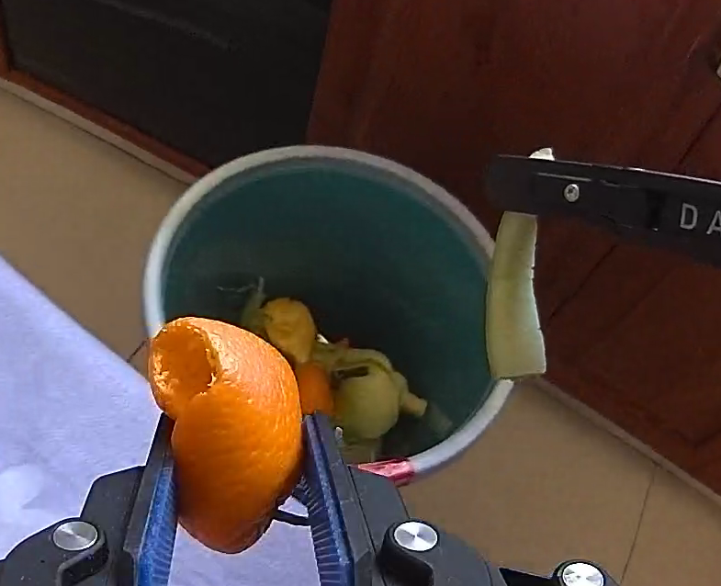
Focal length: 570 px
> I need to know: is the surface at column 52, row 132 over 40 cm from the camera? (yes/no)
Yes
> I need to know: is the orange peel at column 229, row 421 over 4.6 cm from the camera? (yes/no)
Yes
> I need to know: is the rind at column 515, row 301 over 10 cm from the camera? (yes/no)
Yes
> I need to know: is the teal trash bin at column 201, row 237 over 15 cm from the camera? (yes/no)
Yes
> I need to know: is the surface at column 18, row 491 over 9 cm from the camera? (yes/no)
Yes
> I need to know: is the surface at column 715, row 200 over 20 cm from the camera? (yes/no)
No
